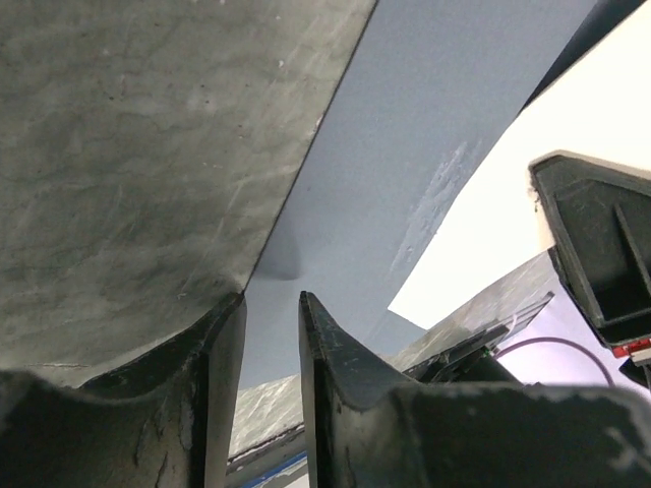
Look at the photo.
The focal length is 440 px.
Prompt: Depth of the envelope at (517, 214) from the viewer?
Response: 20.0 centimetres

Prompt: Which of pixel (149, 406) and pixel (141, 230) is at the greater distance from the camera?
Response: pixel (141, 230)

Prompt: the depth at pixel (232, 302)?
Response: 12.8 centimetres

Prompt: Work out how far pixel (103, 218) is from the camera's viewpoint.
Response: 9.3 centimetres

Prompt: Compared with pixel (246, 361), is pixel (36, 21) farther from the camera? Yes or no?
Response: no

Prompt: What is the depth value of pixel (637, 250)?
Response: 19.3 centimetres

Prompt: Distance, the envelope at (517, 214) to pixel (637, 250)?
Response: 4.8 centimetres

